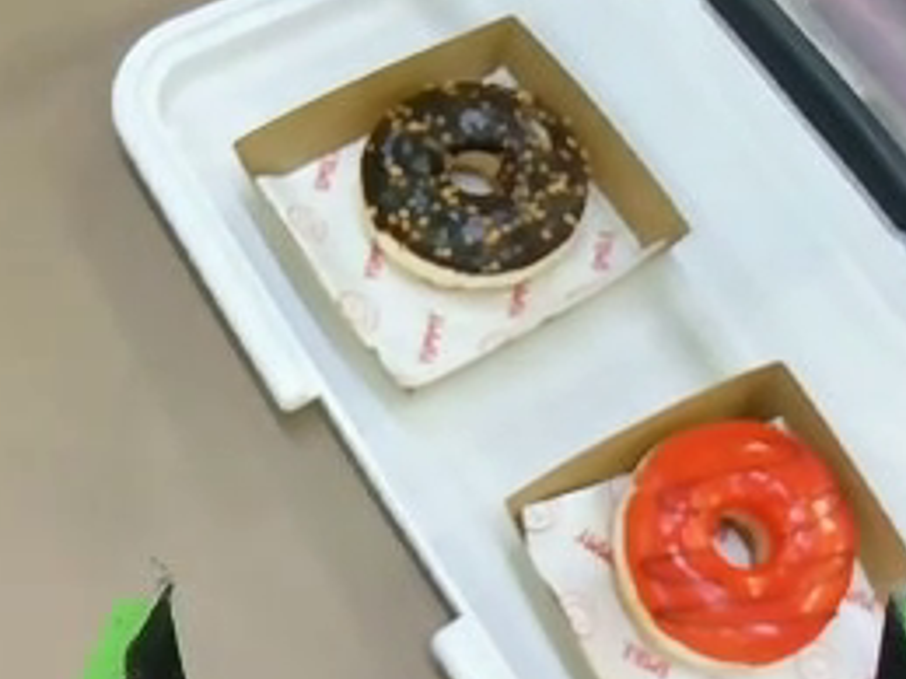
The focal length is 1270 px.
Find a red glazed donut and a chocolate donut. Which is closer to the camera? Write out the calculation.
Red glazed donut: at (718, 477), depth: about 45.7 cm
Chocolate donut: at (477, 176), depth: about 50.9 cm
Depths: 45.7 < 50.9
Closer to the camera: red glazed donut
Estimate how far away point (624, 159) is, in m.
0.524
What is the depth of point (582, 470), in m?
0.466
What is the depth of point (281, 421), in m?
0.481
